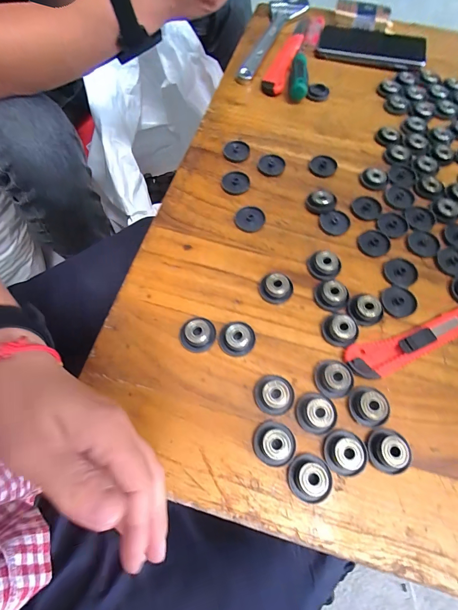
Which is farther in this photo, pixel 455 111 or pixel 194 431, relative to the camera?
pixel 455 111

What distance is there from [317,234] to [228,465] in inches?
9.50

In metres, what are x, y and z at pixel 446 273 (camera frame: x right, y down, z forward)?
(0.223, -0.032, 0.316)

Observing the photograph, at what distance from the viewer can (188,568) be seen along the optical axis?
30.3 cm

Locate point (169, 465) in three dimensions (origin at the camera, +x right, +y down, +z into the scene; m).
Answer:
(-0.047, 0.127, 0.242)

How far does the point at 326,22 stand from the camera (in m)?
0.468

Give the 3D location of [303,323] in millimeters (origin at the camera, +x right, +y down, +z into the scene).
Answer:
(71, 18, 292)

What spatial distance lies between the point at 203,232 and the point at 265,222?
68 mm

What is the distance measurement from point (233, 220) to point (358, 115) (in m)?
0.245

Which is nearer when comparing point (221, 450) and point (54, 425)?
point (54, 425)

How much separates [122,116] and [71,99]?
14.4 cm

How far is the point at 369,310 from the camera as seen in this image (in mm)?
282

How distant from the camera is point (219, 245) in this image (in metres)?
0.325

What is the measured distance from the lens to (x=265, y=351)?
0.917ft

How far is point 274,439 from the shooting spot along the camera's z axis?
0.240 meters

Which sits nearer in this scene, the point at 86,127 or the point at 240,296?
the point at 240,296

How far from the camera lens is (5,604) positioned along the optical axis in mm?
164

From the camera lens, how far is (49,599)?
0.930 feet

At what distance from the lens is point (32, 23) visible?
1.082ft

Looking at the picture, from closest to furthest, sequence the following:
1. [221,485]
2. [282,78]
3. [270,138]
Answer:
[221,485] → [270,138] → [282,78]

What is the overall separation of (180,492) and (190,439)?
38 millimetres

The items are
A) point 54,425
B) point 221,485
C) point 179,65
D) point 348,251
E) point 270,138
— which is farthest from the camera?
point 179,65

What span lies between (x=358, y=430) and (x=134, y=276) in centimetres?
24.7
